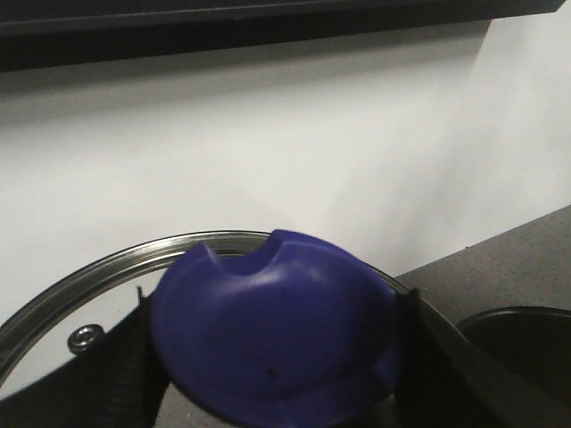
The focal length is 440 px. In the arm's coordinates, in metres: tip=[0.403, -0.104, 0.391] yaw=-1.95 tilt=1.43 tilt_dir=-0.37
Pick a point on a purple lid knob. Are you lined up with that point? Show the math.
Purple lid knob: pixel (274, 336)
Going straight down, the gripper lands at: (284, 321)
Gap right in the picture ≈ -0.002 m
Gap up in the picture ≈ -0.013 m
Picture right, in the arm's axes = (cos(yaw), sin(yaw)) = (cos(-1.95), sin(-1.95)) = (-0.370, -0.929)
Picture up, in the arm's axes = (-sin(yaw), cos(yaw)) = (0.929, -0.370)
Move = gap right × picture right + gap up × picture up = -0.002 × (-0.370, -0.929) + (-0.013) × (0.929, -0.370) = (-0.011, 0.007) m
Target = tip + move = (0.403, -0.104) + (-0.011, 0.007) = (0.392, -0.097) m
Length of the move = √((-0.011)² + 0.007²) = 0.013 m
Lined up (within 0.02 m)? 0.013 < 0.02, so yes
